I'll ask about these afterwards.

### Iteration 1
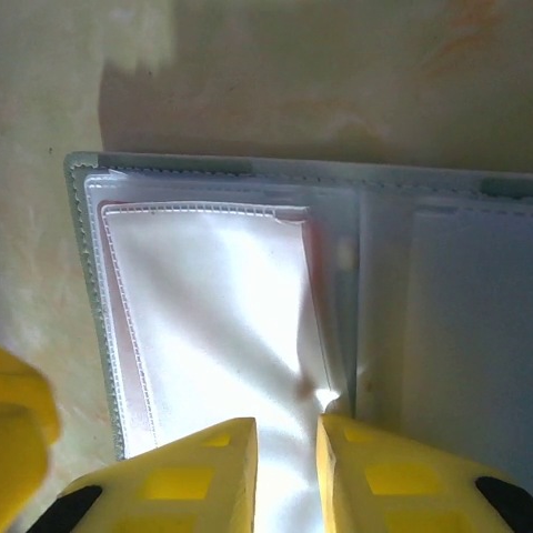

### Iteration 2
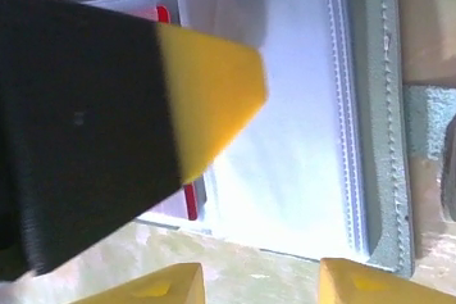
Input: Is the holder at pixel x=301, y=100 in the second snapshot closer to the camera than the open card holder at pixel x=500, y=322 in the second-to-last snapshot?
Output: No
